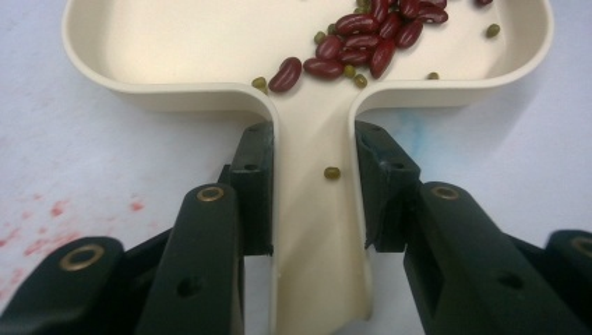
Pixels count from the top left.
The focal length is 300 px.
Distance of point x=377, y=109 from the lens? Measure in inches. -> 4.8 inches
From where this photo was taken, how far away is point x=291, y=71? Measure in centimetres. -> 10.4 centimetres
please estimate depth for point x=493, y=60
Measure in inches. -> 4.4 inches
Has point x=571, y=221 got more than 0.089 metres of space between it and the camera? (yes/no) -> yes
